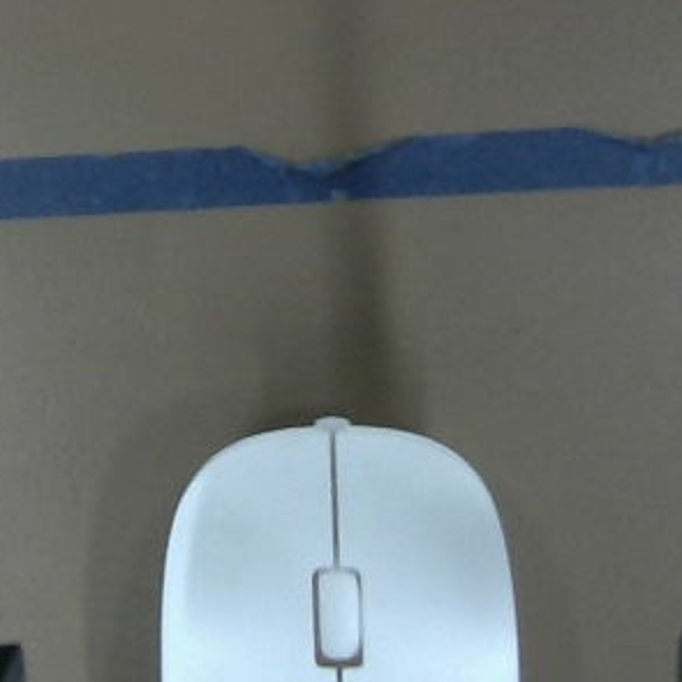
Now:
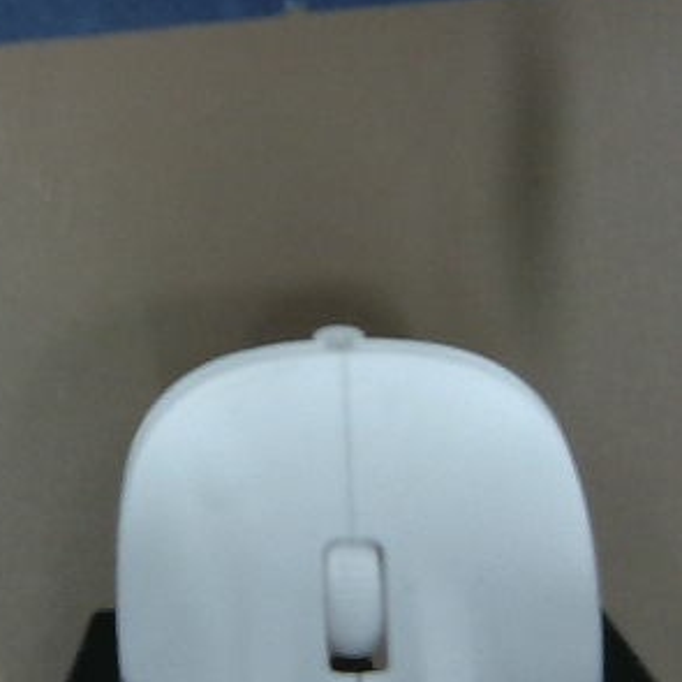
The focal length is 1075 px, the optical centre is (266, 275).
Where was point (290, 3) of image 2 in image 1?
[335, 193]
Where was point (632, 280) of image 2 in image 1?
[589, 409]
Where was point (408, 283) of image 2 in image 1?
[417, 403]
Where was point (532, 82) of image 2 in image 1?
[514, 257]
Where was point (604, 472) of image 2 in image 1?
[568, 560]
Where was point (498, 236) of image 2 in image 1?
[486, 371]
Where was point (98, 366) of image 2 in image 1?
[177, 455]
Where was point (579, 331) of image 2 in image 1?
[548, 447]
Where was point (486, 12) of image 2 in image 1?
[480, 205]
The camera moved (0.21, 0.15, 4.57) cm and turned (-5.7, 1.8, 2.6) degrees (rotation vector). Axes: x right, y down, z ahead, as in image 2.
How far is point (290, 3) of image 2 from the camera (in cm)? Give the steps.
Match in image 1: (335, 193)
Lens distortion: small
With the camera's turn undone = (335, 193) rotated by (5.7, -1.8, -2.6) degrees = (296, 82)
Disparity in y = 82 - 3 = 79 px
Pixels from centre = 82 - 275 = -193 px
Depth = (focal length * move down - pixels from centre * move ahead) / disparity = (1075 * 0.15 - (-193) * 4.57) / 79 = (161.25 - (-882.01)) / 79 = 1043.26 / 79 = 13.2 cm
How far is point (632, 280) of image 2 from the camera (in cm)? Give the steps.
Match in image 1: (589, 409)
Lens distortion: small
With the camera's turn undone = (589, 409) rotated by (5.7, -1.8, -2.6) degrees = (554, 287)
Disparity in x = 554 - 632 = -78 px
Pixels from centre = 554 - 266 = 288 px
Depth = (focal length * move right - pixels from centre * move ahead) / disparity = (1075 * 0.21 - 288 * 4.57) / (-78) = (225.75 - 1316.16) / (-78) = -1090.41 / (-78) = 14.0 cm
